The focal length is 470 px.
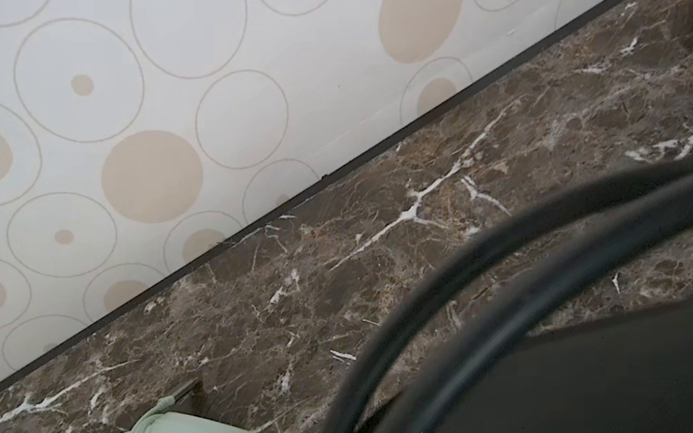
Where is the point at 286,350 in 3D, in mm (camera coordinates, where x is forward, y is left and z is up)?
(440, 59, -123)

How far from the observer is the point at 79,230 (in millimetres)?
483

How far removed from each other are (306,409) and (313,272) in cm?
13.8

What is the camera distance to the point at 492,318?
62 mm

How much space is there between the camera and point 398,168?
0.55 m

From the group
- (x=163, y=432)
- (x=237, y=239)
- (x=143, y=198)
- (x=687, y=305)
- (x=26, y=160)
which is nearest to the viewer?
(x=687, y=305)

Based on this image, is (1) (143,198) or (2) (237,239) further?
(2) (237,239)

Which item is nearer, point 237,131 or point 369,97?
point 237,131

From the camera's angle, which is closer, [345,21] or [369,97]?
[345,21]

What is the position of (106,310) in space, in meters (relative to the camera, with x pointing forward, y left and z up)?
(0.550, 0.299, -0.109)

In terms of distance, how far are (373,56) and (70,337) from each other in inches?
18.69

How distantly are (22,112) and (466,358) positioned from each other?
0.46 metres

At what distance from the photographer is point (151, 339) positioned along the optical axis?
48.6cm

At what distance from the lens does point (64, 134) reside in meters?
0.43

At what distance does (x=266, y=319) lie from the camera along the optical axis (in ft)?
1.53

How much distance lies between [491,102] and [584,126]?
10.1 centimetres

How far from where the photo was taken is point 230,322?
0.47 m

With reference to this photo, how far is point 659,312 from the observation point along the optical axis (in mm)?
83

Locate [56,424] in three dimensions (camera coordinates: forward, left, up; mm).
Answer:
(451, 308, -206)

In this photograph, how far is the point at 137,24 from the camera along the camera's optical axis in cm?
41.1

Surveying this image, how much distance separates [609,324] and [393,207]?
0.43 metres

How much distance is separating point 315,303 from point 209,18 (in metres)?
0.27

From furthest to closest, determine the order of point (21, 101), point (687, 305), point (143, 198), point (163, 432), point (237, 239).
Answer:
point (237, 239), point (143, 198), point (21, 101), point (163, 432), point (687, 305)
